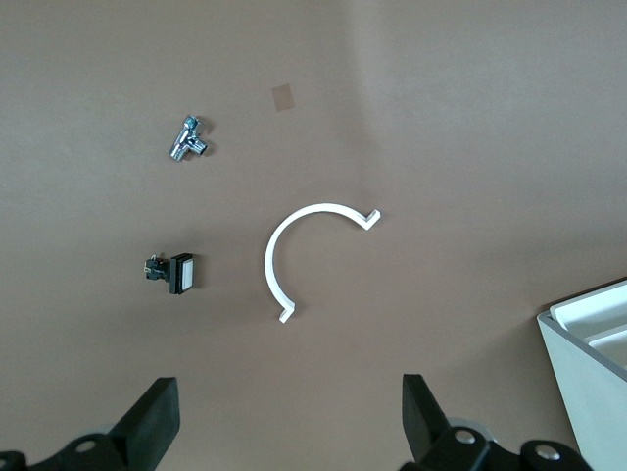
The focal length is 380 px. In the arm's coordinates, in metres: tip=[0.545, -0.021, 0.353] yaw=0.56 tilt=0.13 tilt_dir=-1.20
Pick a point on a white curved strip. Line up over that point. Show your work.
White curved strip: at (366, 223)
Spot straight below the gripper: (315, 228)
Offset right in the picture: about 0.069 m
Offset up in the picture: about 0.008 m
Picture right, in the arm's axes = (cos(yaw), sin(yaw)) = (cos(0.56), sin(0.56)) = (0.847, 0.531)
Picture up, in the arm's axes = (-sin(yaw), cos(yaw)) = (-0.531, 0.847)
Move = offset right * picture right + offset up * picture up = 0.069 * (0.847, 0.531) + 0.008 * (-0.531, 0.847) = (0.054, 0.043) m
Target = tip + move = (0.545, -0.021) + (0.054, 0.043) = (0.599, 0.022) m
Distance to move = sqrt(0.054^2 + 0.043^2) = 0.069 m
Lined up already (within 0.02 m)? 0.069 >= 0.02, so no
